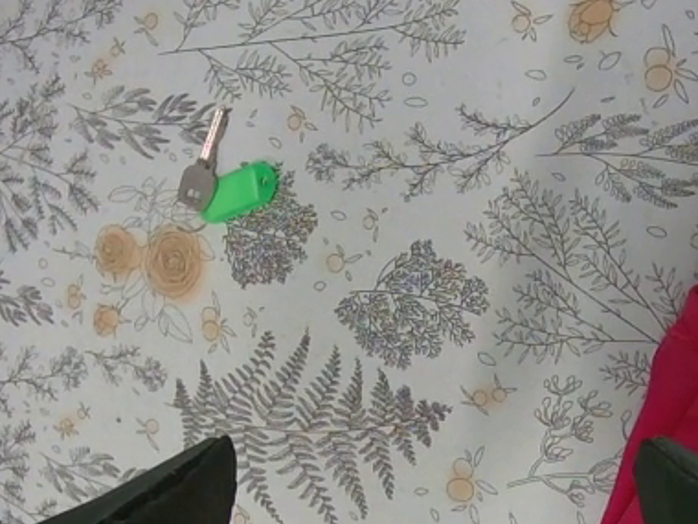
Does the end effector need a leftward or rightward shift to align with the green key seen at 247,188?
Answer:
left
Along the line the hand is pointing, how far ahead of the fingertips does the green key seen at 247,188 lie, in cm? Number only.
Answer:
21.1
